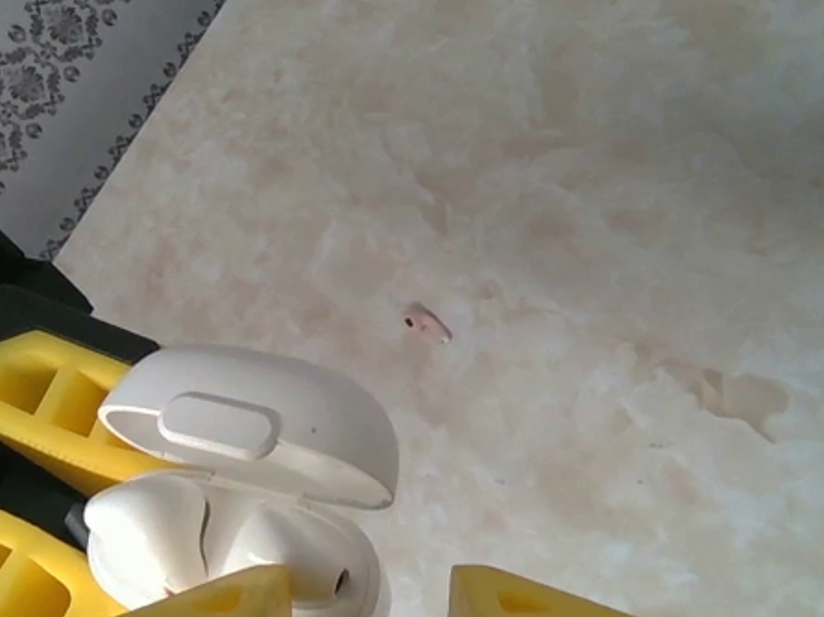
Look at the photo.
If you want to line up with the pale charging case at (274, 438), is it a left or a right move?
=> Left.
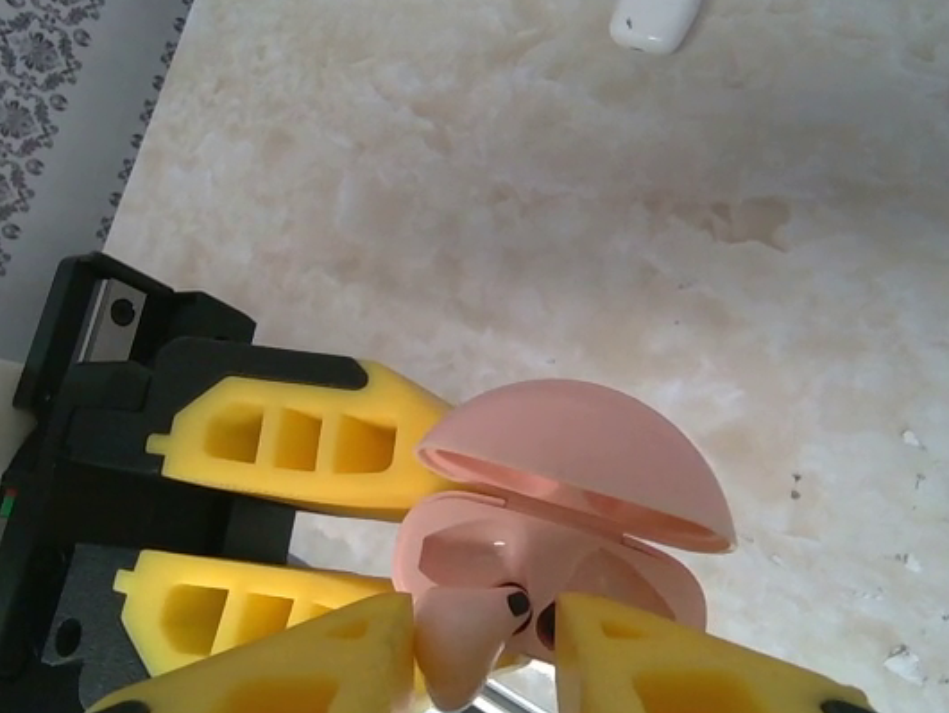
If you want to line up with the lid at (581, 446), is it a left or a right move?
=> Right.
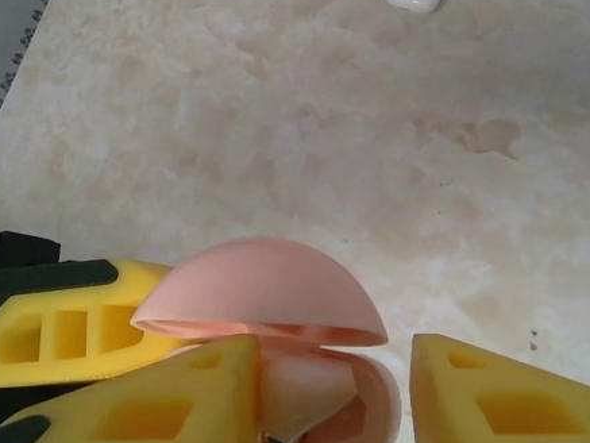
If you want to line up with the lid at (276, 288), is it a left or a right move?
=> Left.
